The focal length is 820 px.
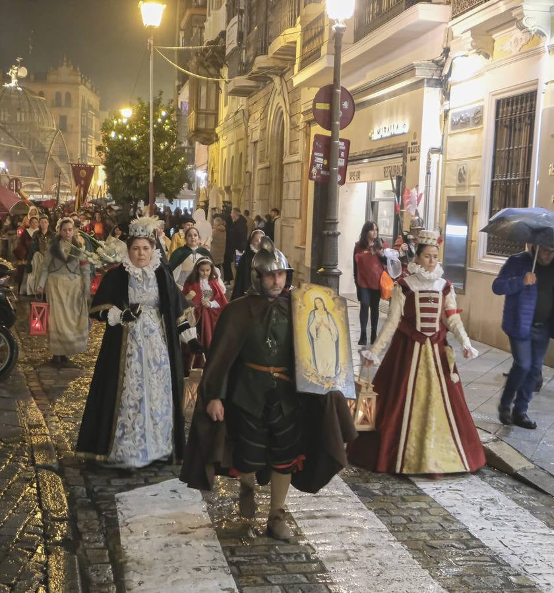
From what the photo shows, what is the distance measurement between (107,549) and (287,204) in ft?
61.9

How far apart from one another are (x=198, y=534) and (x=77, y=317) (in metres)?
6.02

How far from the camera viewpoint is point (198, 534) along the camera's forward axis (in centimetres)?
486

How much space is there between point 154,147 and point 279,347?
120 ft

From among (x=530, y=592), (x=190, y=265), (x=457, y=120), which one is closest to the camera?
(x=530, y=592)

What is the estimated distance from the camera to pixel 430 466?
237 inches

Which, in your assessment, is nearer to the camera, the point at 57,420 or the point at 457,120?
the point at 57,420

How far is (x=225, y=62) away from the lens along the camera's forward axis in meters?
33.6

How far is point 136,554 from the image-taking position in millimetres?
4539

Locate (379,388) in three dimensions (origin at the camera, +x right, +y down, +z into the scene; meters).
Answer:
(0.80, 0.71, 6.33)

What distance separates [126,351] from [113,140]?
37.2 meters

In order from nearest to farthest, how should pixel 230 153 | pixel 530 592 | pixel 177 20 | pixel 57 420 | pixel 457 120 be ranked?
pixel 530 592 → pixel 57 420 → pixel 457 120 → pixel 230 153 → pixel 177 20

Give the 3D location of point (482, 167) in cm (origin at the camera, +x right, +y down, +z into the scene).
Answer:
(307, -194, 1221)

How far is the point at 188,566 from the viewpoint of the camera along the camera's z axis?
439 cm

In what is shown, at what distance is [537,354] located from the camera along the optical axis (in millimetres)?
7516

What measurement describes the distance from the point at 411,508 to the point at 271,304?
70.9 inches

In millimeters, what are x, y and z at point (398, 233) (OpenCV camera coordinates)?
(2202, -1140, 14766)

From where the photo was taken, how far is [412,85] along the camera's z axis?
1430cm

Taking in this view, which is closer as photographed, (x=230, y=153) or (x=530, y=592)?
(x=530, y=592)

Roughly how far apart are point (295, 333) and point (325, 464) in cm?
79

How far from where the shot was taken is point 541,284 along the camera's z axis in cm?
752

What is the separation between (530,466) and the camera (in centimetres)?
631

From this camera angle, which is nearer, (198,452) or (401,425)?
(198,452)
